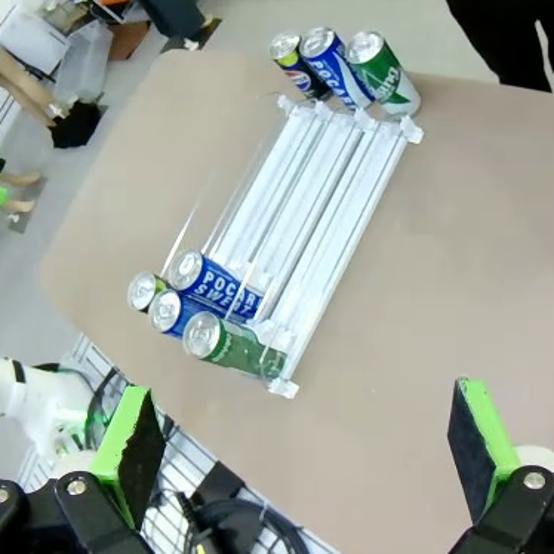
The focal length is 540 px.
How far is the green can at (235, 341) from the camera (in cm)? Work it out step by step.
True size ≈ 4.7 cm
Endpoints: (225, 366), (242, 327)
Apparent size = √((242 − 225)² + (366 − 327)²) = 43 px
Depth = focal length × true size ÷ apparent size = 540 × 4.7 ÷ 43 = 59.0 cm
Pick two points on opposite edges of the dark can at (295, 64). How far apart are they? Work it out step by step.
True size ≈ 11.4 cm
Endpoints: (278, 34), (316, 100)
Apparent size = √((316 − 278)² + (100 − 34)²) = 76 px
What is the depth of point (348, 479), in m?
0.558
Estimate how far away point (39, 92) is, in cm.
274.8
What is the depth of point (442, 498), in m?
0.499
